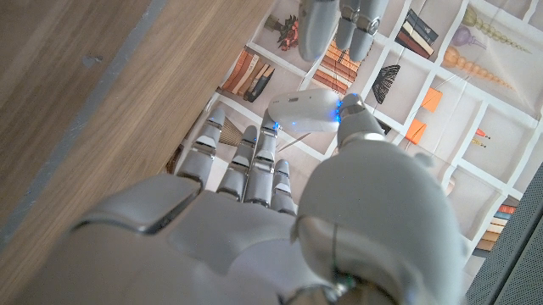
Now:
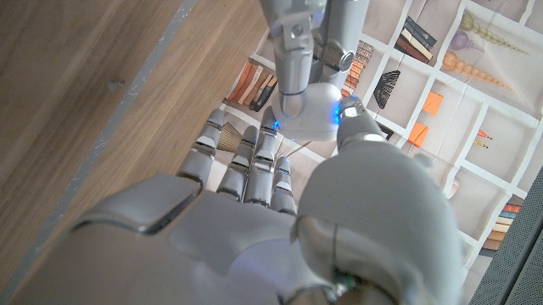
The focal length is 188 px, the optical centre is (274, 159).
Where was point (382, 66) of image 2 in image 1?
[381, 59]
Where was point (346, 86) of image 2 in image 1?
[345, 79]
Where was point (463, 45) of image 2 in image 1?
[465, 41]
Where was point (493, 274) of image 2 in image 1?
[485, 275]
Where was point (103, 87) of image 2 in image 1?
[78, 62]
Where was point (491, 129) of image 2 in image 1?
[490, 128]
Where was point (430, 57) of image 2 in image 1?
[431, 52]
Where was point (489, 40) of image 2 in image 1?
[491, 36]
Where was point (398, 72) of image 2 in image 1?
[398, 66]
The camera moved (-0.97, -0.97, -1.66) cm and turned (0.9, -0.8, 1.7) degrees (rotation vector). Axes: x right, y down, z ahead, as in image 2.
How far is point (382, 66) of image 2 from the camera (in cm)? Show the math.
Match in image 1: (381, 59)
Lens distortion: small, but non-square pixels can throw off triangulation
Estimated depth ≈ 54.1 cm
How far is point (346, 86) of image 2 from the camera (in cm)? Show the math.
Match in image 1: (345, 79)
Lens distortion: small, but non-square pixels can throw off triangulation
Estimated depth ≈ 54.3 cm
